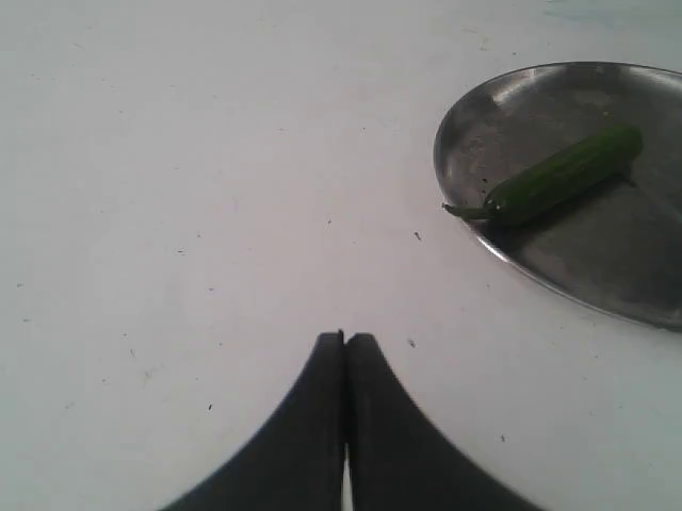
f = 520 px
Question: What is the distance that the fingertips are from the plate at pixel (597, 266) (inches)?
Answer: 8.3

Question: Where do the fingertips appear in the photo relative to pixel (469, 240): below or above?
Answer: below

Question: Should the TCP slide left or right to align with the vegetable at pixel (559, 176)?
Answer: right

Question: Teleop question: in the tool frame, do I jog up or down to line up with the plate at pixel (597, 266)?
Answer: down

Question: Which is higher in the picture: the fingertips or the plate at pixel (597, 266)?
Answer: the plate at pixel (597, 266)

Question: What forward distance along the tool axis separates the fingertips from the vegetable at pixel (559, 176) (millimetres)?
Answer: 199

